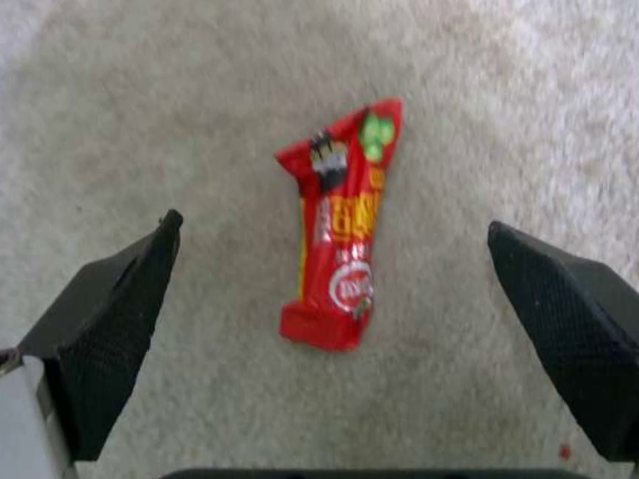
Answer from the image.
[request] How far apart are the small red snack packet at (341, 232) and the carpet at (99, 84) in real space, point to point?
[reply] 5.6 inches
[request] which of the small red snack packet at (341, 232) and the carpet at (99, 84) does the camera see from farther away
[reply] the carpet
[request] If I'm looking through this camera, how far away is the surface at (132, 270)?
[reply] 3.6 inches
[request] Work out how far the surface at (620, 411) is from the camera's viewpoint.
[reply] 3.0 inches
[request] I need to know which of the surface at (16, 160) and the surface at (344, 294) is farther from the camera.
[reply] the surface at (16, 160)
